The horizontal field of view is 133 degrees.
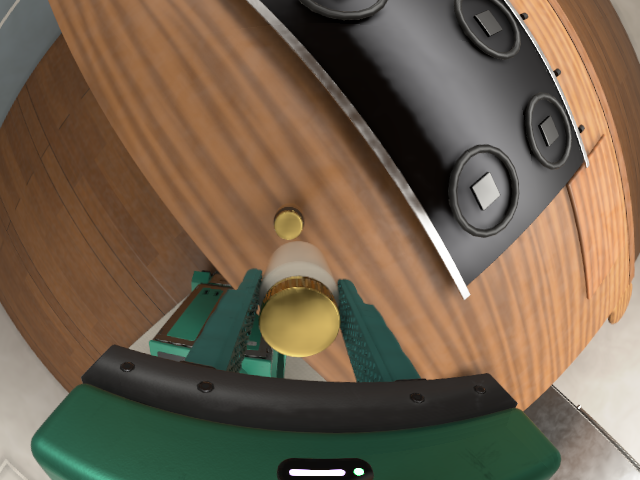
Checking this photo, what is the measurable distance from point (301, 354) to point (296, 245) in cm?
9.4

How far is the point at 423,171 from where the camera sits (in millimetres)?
487

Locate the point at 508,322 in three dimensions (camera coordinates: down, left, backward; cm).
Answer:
(23.5, -53.8, -63.6)

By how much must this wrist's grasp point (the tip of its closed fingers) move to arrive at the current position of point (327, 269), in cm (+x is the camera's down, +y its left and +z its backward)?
(-1.6, -2.1, 1.2)

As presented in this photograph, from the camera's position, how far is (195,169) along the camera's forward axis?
0.480 metres

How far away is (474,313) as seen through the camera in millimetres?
612

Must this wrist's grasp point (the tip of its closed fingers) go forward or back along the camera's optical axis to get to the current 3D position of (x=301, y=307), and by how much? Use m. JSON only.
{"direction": "back", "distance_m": 0.054}

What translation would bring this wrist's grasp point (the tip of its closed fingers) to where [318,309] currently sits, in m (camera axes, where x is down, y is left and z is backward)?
(0.002, -0.015, 0.053)

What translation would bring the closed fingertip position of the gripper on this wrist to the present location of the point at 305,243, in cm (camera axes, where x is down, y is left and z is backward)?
(-3.4, -0.4, -3.1)

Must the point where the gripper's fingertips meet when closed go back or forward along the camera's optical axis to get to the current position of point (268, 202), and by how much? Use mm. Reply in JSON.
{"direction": "forward", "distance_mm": 304}

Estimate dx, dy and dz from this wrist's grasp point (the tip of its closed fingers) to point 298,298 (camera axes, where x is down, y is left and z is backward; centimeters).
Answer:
(-0.5, -0.4, 5.6)

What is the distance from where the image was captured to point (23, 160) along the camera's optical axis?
1.156m

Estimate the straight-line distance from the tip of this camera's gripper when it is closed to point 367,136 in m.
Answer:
0.347

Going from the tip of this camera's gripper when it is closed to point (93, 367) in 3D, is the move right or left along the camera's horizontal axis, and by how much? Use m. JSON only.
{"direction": "left", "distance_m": 0.046}

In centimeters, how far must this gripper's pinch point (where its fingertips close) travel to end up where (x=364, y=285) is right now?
37.9

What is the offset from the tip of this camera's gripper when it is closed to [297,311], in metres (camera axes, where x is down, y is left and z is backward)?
(0.003, -0.003, 0.054)

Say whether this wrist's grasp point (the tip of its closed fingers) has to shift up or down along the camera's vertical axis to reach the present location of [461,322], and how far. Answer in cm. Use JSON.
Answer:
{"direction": "down", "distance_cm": 17.2}

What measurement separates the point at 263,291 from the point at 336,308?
5.2cm

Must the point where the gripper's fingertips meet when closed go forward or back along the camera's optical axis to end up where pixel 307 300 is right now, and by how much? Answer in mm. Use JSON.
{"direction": "back", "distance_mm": 55}

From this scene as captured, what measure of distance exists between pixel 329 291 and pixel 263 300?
4.0cm
